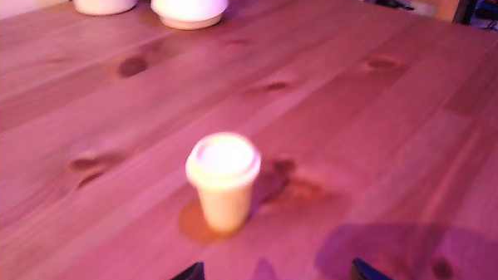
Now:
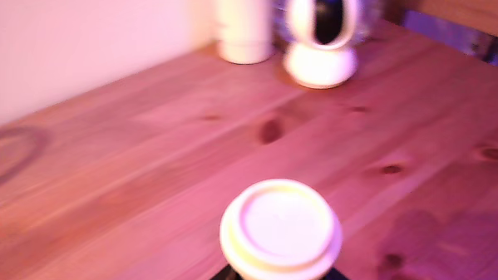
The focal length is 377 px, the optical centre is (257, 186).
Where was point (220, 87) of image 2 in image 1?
[72, 35]
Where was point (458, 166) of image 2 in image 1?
[346, 77]
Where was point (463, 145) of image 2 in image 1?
[349, 61]
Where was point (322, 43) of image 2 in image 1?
out of view
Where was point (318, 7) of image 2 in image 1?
out of view
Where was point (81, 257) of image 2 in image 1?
out of view
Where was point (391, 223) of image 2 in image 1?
[279, 131]
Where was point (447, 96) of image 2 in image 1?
[327, 26]
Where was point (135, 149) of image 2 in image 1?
out of view
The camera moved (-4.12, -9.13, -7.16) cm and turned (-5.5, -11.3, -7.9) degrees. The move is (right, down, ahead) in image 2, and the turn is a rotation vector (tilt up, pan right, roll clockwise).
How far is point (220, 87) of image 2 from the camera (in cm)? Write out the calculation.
In image 1: (72, 35)
Lens distortion: small
With the camera's turn undone = (72, 35) rotated by (5.5, 11.3, 7.9) degrees = (175, -15)
Parallax in y = -15 - 87 = -102 px
Pixels from centre = -15 - 186 = -201 px
Depth = (focal length * move down - pixels from centre * move ahead) / parallax = (377 * (-9.13) - (-201) * (-7.16)) / (-102) = (-3442.01 - 1439.16) / (-102) = -4881.17 / (-102) = 47.9 cm
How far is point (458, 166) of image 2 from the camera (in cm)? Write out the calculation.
In image 1: (346, 77)
Lens distortion: small
With the camera's turn undone = (346, 77) rotated by (5.5, 11.3, 7.9) degrees = (453, 47)
Parallax in y = 47 - 166 = -119 px
Pixels from centre = 47 - 186 = -139 px
Depth = (focal length * move down - pixels from centre * move ahead) / parallax = (377 * (-9.13) - (-139) * (-7.16)) / (-119) = (-3442.01 - 995.24) / (-119) = -4437.25 / (-119) = 37.3 cm
